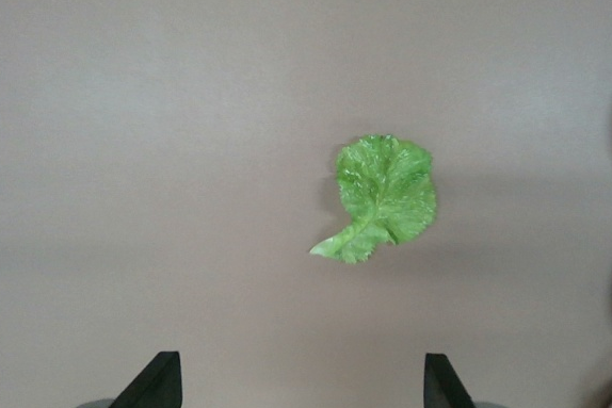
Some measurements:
The gripper needs to line up with the lettuce @ (387, 193); what side-to-side move does that take? [centimeters]
Right: 7.6 cm
Vertically, in the gripper's view, how far is the lettuce @ (387, 193) from the jaws' center line? [centimeters]
Up: 6.6 cm
What's the approach distance from the fingertips to the lettuce @ (387, 193)? [centimeters]
30.7 cm
